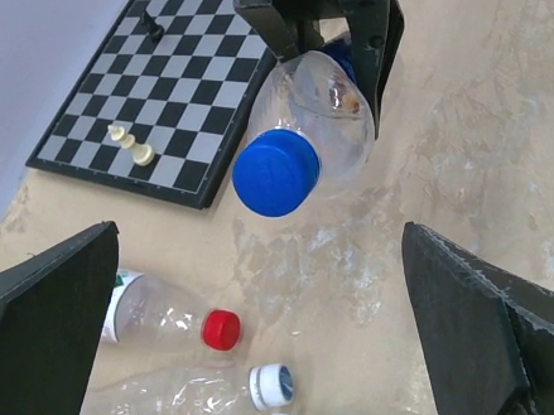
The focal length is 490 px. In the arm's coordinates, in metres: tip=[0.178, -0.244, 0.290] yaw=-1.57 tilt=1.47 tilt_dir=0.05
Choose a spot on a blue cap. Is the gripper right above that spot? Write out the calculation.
Blue cap: at (275, 170)
Going straight down, the gripper lands at: (432, 388)
Error right in the picture ≈ -0.004 m
Error up in the picture ≈ 0.036 m
Picture right, in the arm's axes = (cos(yaw), sin(yaw)) = (cos(-1.57), sin(-1.57)) = (0.001, -1.000)
Picture up, in the arm's axes = (-sin(yaw), cos(yaw)) = (1.000, 0.001)
Move = error right · picture right + error up · picture up = -0.004 · (0.001, -1.000) + 0.036 · (1.000, 0.001) = (0.036, 0.004) m
New position = tip + move = (0.178, -0.244) + (0.036, 0.004) = (0.214, -0.240) m
Length of the move = √(0.036² + 0.004²) = 0.036 m
Lined up (within 0.02 m)? 0.036 ≥ 0.02, so no
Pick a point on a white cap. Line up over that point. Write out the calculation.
White cap: at (270, 381)
Going straight down, the gripper lands at: (432, 388)
Error right in the picture ≈ -0.108 m
Error up in the picture ≈ 0.006 m
Picture right, in the arm's axes = (cos(yaw), sin(yaw)) = (cos(-1.57), sin(-1.57)) = (0.001, -1.000)
Picture up, in the arm's axes = (-sin(yaw), cos(yaw)) = (1.000, 0.001)
Move = error right · picture right + error up · picture up = -0.108 · (0.001, -1.000) + 0.006 · (1.000, 0.001) = (0.006, 0.108) m
New position = tip + move = (0.178, -0.244) + (0.006, 0.108) = (0.184, -0.136) m
Length of the move = √(0.006² + 0.108²) = 0.108 m
Already lined up (within 0.02 m)? 0.108 ≥ 0.02, so no
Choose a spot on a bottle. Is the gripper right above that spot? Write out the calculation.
Bottle: at (295, 138)
Going straight down, the gripper lands at: (432, 388)
Error right in the picture ≈ 0.004 m
Error up in the picture ≈ 0.050 m
Picture right, in the arm's axes = (cos(yaw), sin(yaw)) = (cos(-1.57), sin(-1.57)) = (0.001, -1.000)
Picture up, in the arm's axes = (-sin(yaw), cos(yaw)) = (1.000, 0.001)
Move = error right · picture right + error up · picture up = 0.004 · (0.001, -1.000) + 0.050 · (1.000, 0.001) = (0.050, -0.004) m
New position = tip + move = (0.178, -0.244) + (0.050, -0.004) = (0.228, -0.248) m
Length of the move = √(0.050² + (-0.004)²) = 0.050 m
Lined up (within 0.02 m)? 0.050 ≥ 0.02, so no
